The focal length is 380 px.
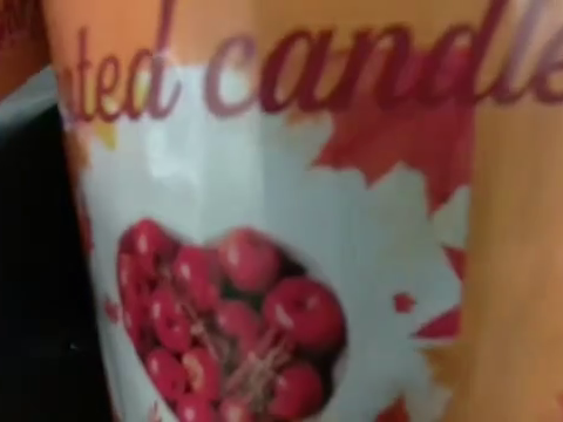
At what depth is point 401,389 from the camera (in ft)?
0.166

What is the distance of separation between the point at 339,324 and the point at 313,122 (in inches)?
1.00

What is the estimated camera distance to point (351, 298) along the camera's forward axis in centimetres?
4.8

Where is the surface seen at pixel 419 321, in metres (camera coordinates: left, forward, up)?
(-0.018, 0.048, -0.014)

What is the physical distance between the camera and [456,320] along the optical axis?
48mm

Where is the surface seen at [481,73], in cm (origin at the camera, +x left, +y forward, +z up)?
(-2.3, 4.2, 1.6)

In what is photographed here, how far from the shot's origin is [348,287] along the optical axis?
4.7 centimetres

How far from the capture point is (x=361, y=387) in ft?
0.166

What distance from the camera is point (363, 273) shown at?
1.85 inches

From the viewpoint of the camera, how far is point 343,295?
0.048 metres

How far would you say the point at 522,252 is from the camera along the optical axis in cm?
4.7

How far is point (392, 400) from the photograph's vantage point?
51mm

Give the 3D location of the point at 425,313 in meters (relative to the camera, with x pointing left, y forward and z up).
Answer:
(-0.018, 0.048, -0.013)

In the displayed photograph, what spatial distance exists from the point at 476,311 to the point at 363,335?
15mm
